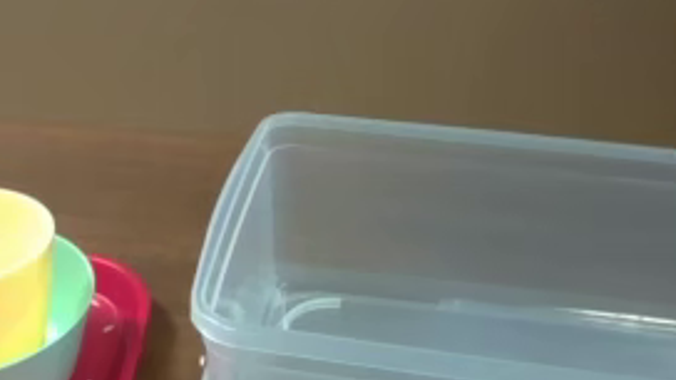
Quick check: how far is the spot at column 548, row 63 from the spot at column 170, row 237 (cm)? 29.8 cm
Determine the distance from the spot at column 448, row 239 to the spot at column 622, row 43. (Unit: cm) 24.4 cm
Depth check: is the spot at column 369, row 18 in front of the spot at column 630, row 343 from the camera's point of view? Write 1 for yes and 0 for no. 0
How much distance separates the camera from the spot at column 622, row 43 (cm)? 58.2 cm
